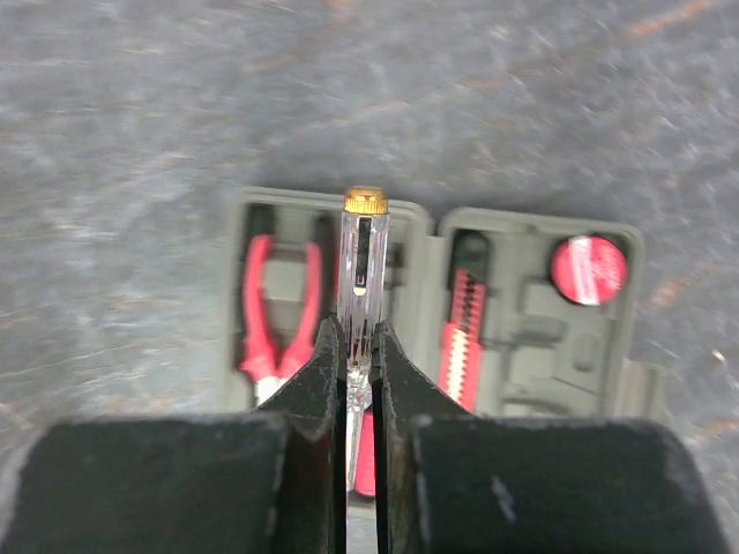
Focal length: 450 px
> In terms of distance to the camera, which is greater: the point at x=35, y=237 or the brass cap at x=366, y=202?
the point at x=35, y=237
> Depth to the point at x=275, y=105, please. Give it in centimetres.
29.0 cm
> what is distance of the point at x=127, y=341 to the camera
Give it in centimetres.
30.6 cm
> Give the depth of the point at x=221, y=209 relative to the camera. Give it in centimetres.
29.7 cm
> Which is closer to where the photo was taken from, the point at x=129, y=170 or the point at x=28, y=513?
the point at x=28, y=513
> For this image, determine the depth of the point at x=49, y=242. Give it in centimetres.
30.1 cm
